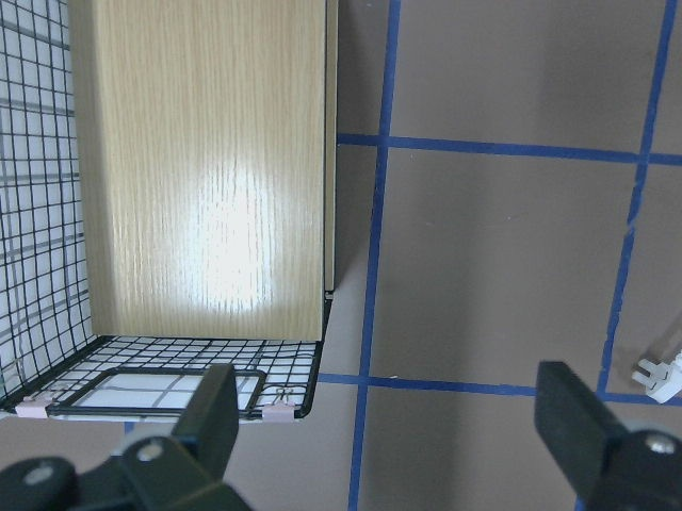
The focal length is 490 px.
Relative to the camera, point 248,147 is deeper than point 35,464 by 309 millimeters.
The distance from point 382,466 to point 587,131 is 379 millimeters.
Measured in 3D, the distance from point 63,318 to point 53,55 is 219 millimeters.
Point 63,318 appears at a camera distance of 424 millimeters.
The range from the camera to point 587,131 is 457 millimeters.
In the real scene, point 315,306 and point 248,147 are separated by 147 millimeters, point to point.
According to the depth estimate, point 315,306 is 439 millimeters from the camera.
